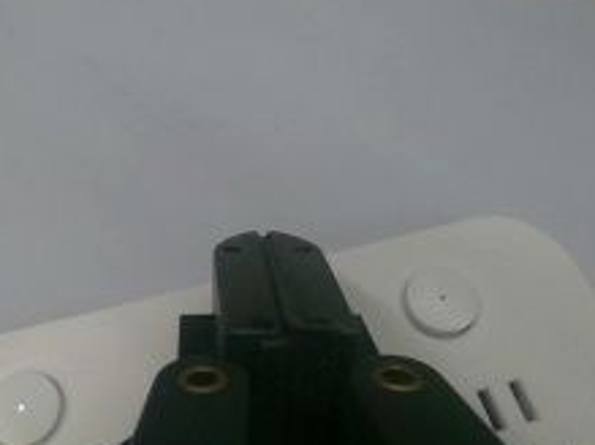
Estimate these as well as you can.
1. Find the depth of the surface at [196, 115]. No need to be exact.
About 7 inches
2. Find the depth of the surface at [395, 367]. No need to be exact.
About 3 inches
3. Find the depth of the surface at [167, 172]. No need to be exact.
About 7 inches
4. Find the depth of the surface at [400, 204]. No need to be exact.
About 7 inches
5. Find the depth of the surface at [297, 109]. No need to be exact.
About 7 inches
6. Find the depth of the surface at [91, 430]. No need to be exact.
About 4 inches
